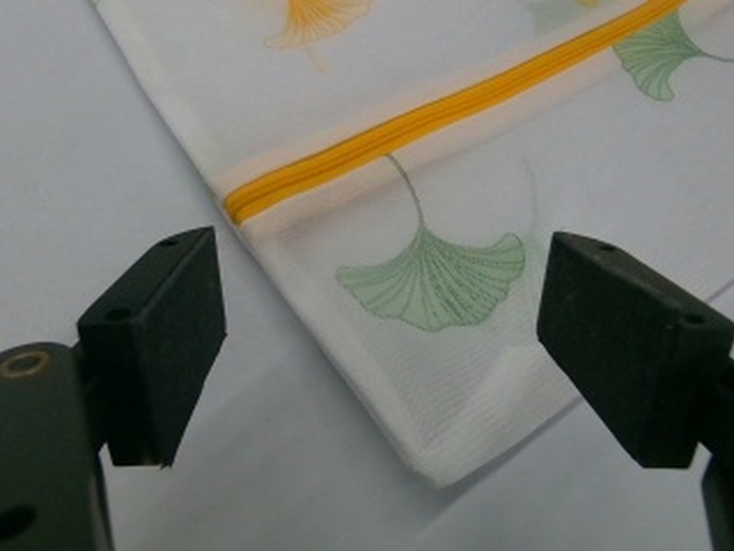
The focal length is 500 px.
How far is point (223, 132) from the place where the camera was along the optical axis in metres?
0.185

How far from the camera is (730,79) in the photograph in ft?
0.738

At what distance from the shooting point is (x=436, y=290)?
0.552 ft

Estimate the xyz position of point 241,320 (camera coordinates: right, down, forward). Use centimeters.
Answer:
(-4.0, 1.4, 15.9)

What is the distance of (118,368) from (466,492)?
0.357ft

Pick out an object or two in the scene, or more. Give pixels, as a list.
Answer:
- zipper [459,104]

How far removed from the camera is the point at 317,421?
5.82 inches

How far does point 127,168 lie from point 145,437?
0.126 m

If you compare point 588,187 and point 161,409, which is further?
point 588,187

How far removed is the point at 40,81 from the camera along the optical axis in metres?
0.182

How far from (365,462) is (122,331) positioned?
3.70 inches

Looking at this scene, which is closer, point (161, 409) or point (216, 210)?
point (161, 409)

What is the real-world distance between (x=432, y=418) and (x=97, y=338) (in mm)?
104

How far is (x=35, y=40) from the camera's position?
190 mm

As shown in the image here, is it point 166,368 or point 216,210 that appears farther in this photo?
point 216,210

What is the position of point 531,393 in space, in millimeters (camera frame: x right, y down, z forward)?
(51, 37, 155)

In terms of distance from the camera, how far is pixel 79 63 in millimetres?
186

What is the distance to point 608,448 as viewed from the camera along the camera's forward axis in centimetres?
15.4
